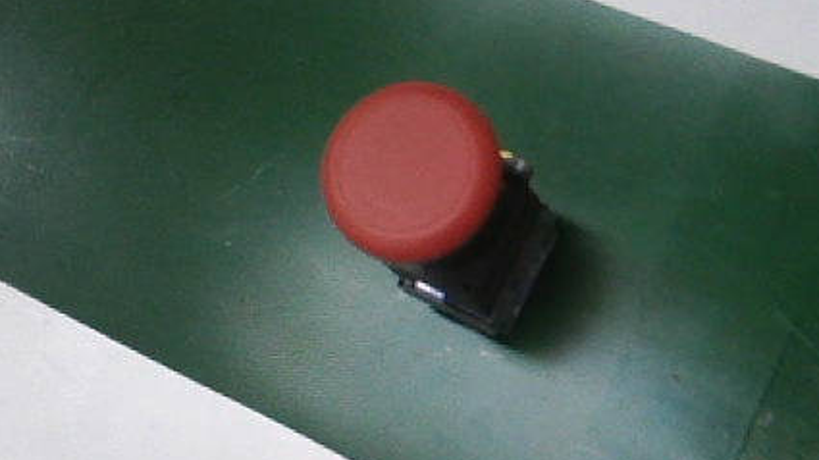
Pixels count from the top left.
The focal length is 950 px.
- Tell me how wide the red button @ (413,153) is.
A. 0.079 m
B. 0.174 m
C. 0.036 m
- C
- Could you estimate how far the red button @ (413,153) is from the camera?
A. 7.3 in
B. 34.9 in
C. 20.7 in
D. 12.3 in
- A
